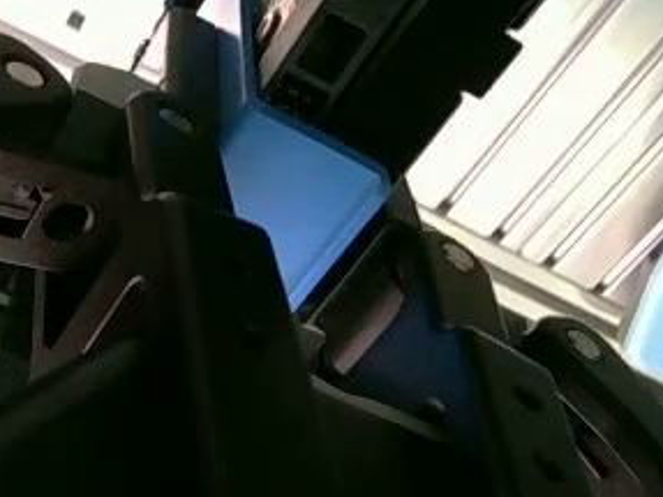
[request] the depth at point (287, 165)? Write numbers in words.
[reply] Thirteen centimetres
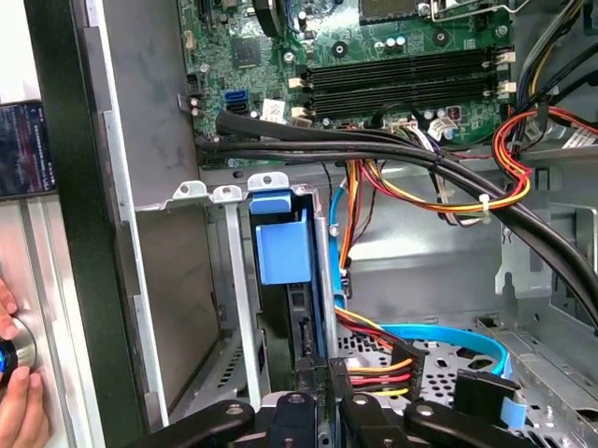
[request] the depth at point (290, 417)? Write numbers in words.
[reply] Ten centimetres
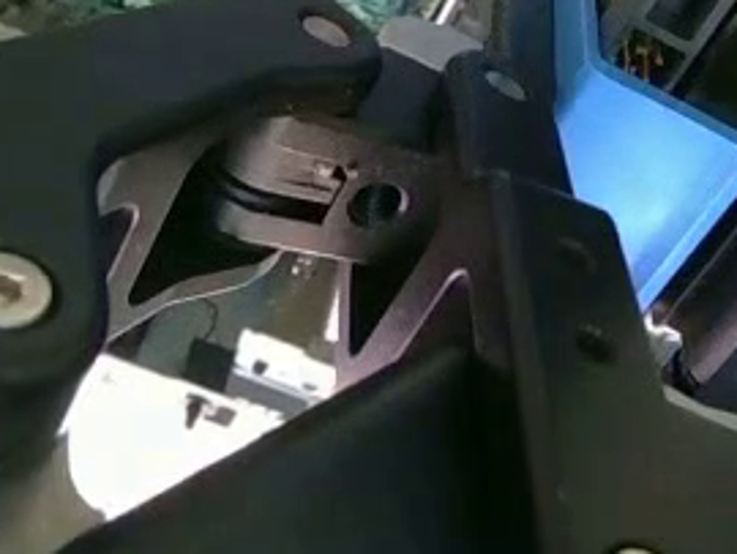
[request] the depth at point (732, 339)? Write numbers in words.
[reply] Twelve centimetres
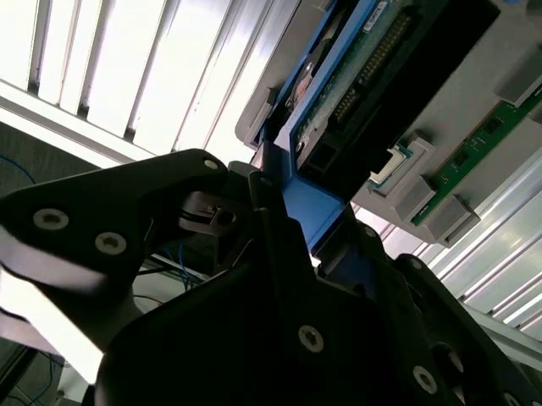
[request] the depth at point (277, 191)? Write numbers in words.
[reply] Eleven centimetres
